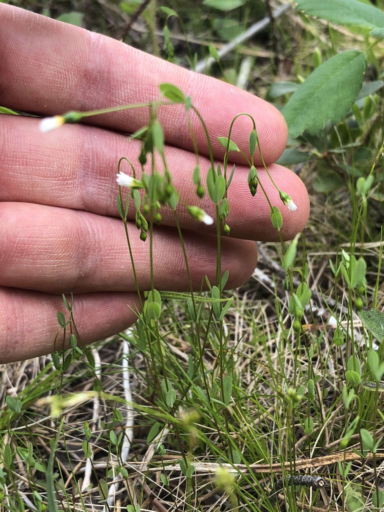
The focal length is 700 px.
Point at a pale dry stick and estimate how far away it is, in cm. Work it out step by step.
Location: (127, 421)
Opposite edges: (111, 505), (131, 330)
Span in the image = √((131 - 111)² + (505 - 330)²) = 176 px
Physical span ≈ 4.8 cm
Depth = focal length · physical span / span in the image = 700 · 4.8 / 176 = 19.1 cm
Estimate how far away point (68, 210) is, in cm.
20.1
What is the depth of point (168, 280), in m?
0.205
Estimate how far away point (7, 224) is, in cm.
19.0
